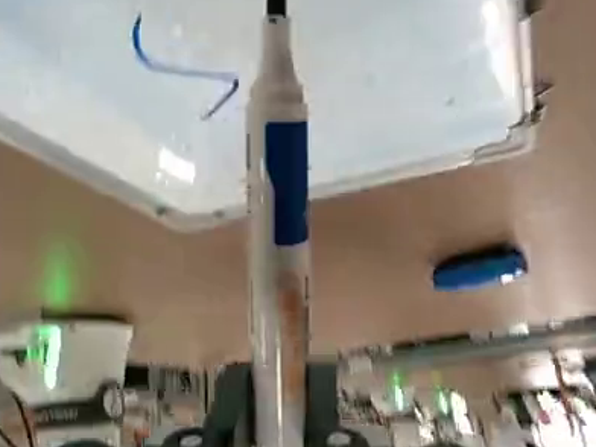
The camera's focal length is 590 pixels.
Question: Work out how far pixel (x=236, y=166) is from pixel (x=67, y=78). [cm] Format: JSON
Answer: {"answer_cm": 14.4}

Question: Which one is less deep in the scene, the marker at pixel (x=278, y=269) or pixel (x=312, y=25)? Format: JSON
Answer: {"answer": "marker at pixel (x=278, y=269)"}

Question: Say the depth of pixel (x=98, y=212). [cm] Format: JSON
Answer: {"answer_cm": 49.6}

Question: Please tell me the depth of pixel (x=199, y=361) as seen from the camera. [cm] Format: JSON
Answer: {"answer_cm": 133.8}

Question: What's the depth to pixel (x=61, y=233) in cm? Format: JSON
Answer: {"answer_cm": 53.8}

